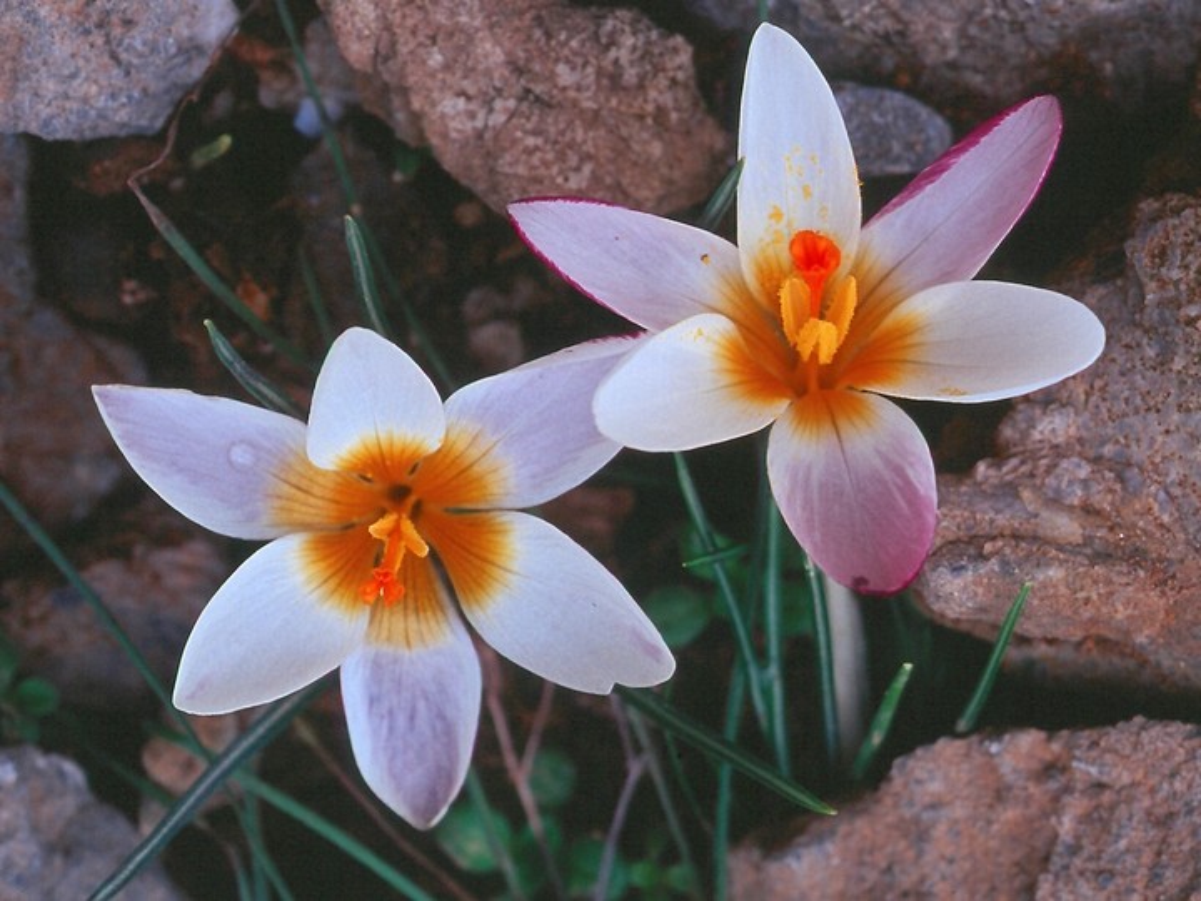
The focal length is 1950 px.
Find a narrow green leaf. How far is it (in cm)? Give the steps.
Pixel: (723, 584)
Edge pixels: (676, 454), (766, 721)
Apparent span = sqrt((766 - 676)^2 + (721 - 454)^2) = 282 px
Real span: about 2.7 cm
Distance from the camera = focal length * real span / apparent span = 1950 * 2.7 / 282 = 18.7 cm
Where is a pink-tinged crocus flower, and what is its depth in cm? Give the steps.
Pixel: (824, 311)
Edge pixels: (519, 231), (1100, 341)
Apparent span = sqrt((1100 - 519)^2 + (341 - 231)^2) = 591 px
Real span: about 5.0 cm
Distance from the camera = focal length * real span / apparent span = 1950 * 5.0 / 591 = 16.5 cm
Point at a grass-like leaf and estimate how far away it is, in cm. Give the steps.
Pixel: (721, 748)
Edge pixels: (618, 688), (833, 813)
Apparent span = sqrt((833 - 618)^2 + (813 - 688)^2) = 249 px
Real span: about 2.3 cm
Distance from the camera = focal length * real span / apparent span = 1950 * 2.3 / 249 = 18.0 cm
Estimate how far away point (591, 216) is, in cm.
16.5
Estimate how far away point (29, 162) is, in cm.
19.8
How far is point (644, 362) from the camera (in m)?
0.159
